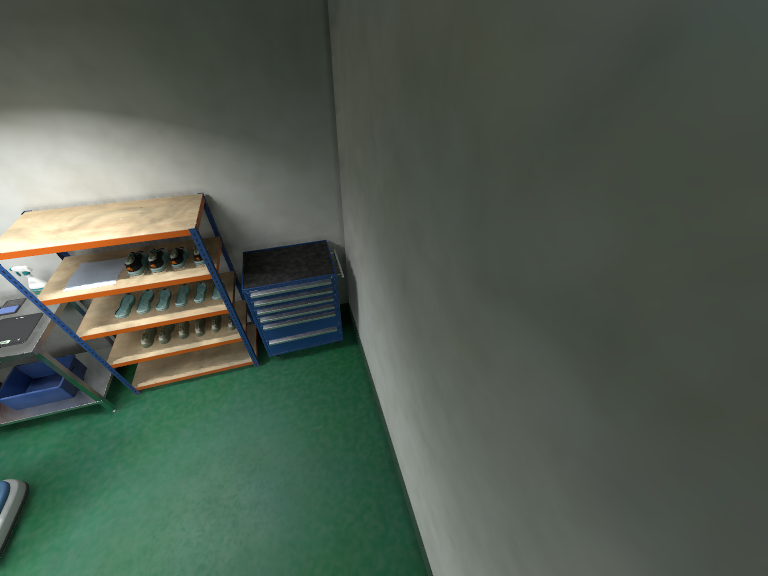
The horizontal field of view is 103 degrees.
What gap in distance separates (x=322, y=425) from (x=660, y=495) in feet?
7.878

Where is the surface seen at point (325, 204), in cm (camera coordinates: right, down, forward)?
(-46.5, -66.4, 244.1)

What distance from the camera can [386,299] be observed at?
1.617 m

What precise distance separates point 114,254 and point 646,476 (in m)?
2.870

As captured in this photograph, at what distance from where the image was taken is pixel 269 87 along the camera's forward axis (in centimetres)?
182.6

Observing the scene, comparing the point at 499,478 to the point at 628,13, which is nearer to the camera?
the point at 628,13

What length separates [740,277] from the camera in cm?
27.9

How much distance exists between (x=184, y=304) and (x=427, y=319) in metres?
2.023

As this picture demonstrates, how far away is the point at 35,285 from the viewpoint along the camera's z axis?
2079mm

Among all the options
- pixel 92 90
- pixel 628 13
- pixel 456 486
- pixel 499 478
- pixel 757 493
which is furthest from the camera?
pixel 92 90

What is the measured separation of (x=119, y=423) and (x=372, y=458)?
6.649 feet

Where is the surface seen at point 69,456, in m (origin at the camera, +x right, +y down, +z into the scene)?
(-2.312, 1.239, 2.256)

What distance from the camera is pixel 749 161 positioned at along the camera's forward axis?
0.260 metres

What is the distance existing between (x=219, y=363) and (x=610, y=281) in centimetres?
300.2

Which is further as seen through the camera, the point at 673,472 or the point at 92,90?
the point at 92,90

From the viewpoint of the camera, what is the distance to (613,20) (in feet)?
1.114

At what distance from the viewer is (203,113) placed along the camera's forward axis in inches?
71.51

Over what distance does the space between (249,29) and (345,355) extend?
2439 millimetres

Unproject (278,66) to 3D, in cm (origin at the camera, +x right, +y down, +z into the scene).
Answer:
(-60.9, -127.9, 177.2)

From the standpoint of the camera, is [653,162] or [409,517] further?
[409,517]

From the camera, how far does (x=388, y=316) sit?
1.645m

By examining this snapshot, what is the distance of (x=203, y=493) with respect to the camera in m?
2.118

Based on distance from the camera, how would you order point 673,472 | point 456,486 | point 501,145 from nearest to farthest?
point 673,472
point 501,145
point 456,486
